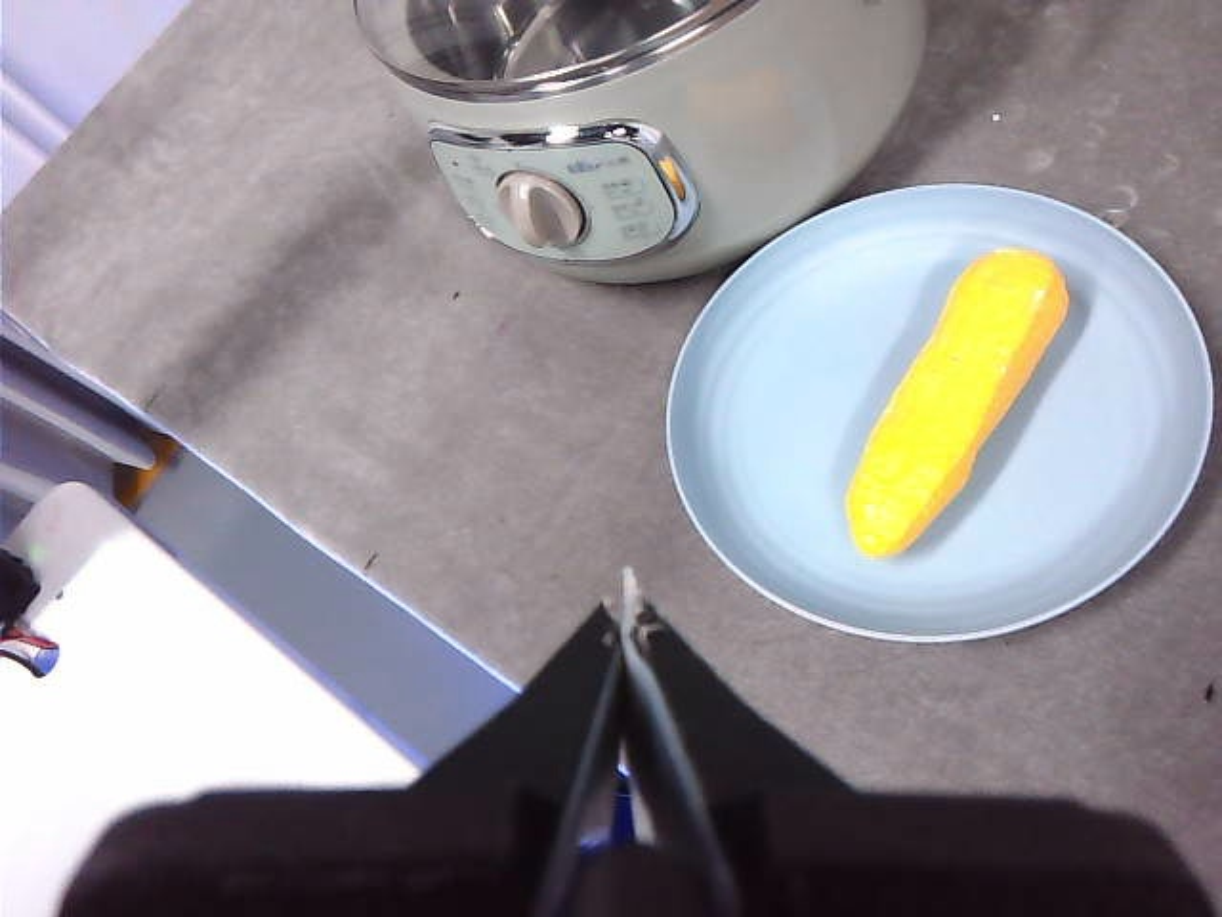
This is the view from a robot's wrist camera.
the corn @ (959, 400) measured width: 3.7 cm
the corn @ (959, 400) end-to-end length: 13.2 cm
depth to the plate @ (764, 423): 37.4 cm
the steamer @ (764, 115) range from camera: 33.9 cm
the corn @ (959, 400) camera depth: 31.3 cm
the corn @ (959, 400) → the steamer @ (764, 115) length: 13.4 cm
